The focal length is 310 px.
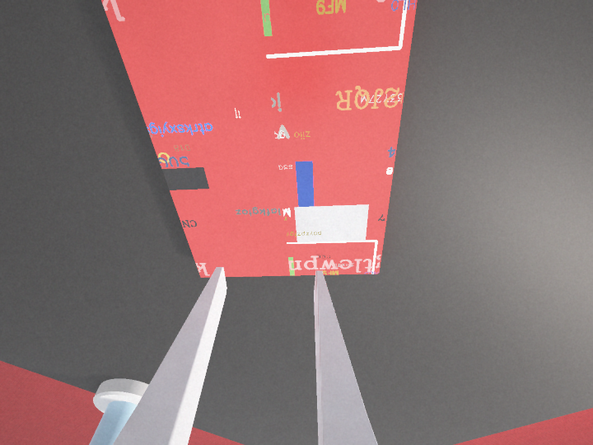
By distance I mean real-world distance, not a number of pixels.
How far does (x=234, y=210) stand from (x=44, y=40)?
0.15 m

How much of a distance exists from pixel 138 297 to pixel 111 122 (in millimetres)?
188

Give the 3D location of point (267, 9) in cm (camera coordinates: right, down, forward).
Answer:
(-1.5, -10.6, 15.6)

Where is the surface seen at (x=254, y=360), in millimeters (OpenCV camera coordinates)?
(-52, 173, 392)

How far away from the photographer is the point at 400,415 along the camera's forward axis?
1.565 ft

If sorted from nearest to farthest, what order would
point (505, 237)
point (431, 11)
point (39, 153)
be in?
point (431, 11) → point (39, 153) → point (505, 237)

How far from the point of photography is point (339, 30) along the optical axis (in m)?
0.16

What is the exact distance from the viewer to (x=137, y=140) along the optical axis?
0.716ft

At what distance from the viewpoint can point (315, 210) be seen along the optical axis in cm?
23.0

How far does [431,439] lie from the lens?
53.1 cm

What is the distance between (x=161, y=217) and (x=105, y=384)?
321 millimetres

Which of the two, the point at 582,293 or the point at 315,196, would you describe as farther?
the point at 582,293

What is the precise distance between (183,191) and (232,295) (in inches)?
5.30

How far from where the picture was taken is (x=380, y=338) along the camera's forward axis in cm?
35.5

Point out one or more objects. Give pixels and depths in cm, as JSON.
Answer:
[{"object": "book", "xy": [273, 124], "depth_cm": 19.2}]

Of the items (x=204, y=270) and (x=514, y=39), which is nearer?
(x=514, y=39)

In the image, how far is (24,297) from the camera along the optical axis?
0.33 m

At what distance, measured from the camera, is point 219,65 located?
17.3 cm
